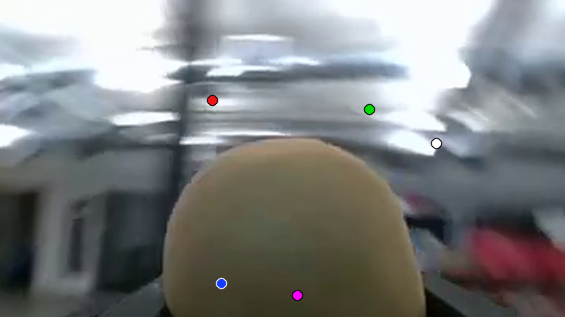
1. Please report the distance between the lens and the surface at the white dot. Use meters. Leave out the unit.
4.36
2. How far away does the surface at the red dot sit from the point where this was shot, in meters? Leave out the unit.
4.31
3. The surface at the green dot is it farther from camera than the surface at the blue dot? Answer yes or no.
Yes.
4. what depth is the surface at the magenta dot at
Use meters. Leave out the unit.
0.08
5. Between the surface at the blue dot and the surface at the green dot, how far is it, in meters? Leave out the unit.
4.32
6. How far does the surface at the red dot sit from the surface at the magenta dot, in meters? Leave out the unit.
4.31
